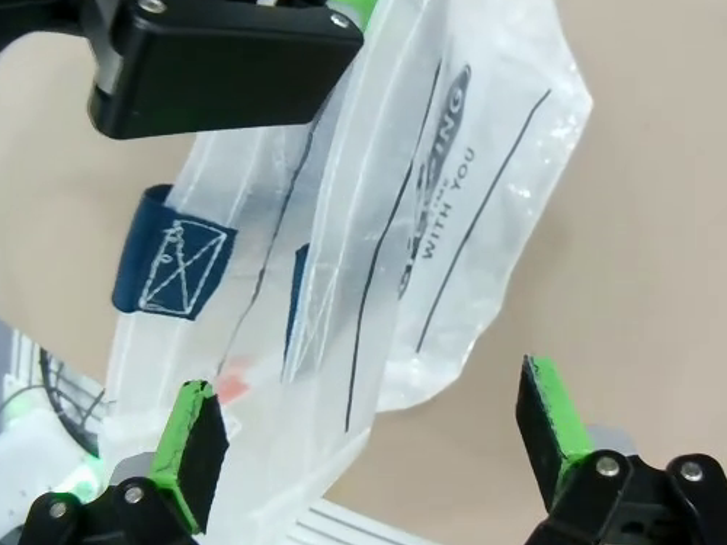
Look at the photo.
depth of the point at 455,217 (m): 0.390
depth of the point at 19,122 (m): 0.463
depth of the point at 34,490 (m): 0.586
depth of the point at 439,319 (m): 0.401
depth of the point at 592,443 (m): 0.097
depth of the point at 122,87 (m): 0.089
